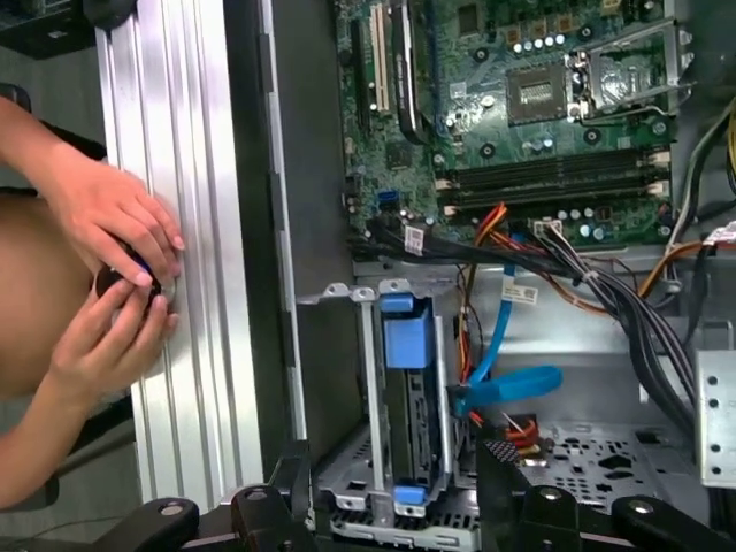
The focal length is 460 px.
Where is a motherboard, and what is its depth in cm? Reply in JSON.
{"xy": [535, 106], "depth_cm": 34.2}
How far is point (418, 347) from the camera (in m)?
0.242
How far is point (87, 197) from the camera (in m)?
0.446
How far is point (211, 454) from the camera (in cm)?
48.9
